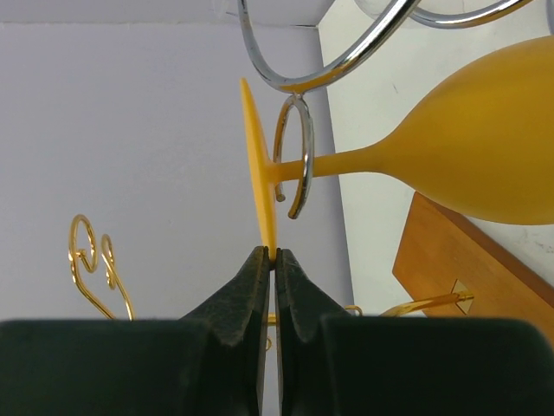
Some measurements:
**Relative to the camera, is the spot at 255,308 nearer than the spot at 438,234?**
Yes.

**The spot at 520,249 vs the spot at 78,24, which is nearer the lens?**
The spot at 520,249.

**Which one is farther, camera-wise: the spot at 425,185 or the spot at 355,141?**
The spot at 355,141.

**Looking at this photo, what's the depth of the spot at 178,165?**
0.600 metres.

